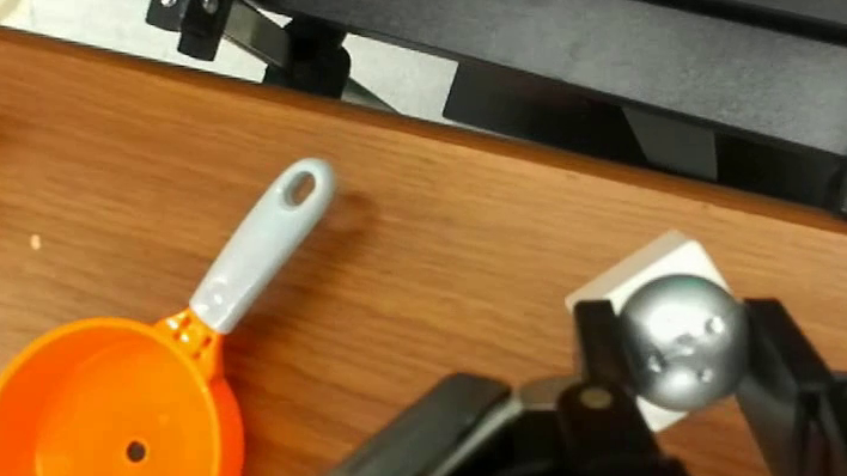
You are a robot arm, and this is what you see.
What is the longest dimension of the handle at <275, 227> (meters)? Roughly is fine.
Estimated 0.07 meters.
